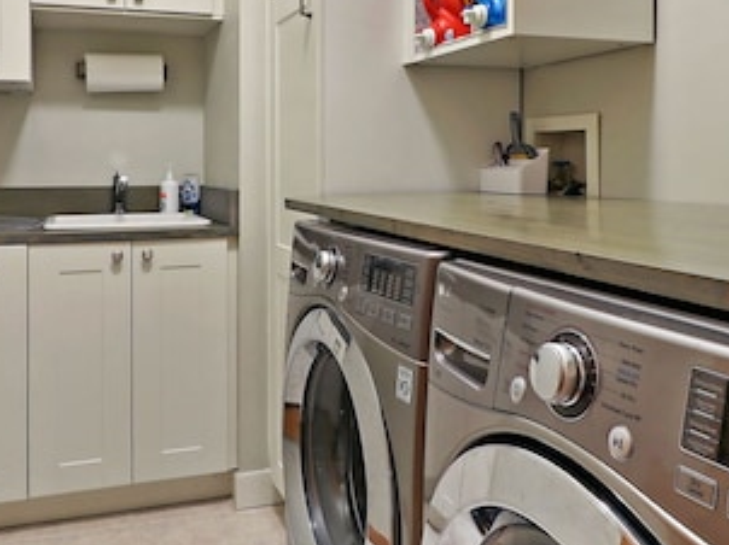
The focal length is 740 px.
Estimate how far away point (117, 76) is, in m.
2.77
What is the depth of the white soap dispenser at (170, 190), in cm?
284.2
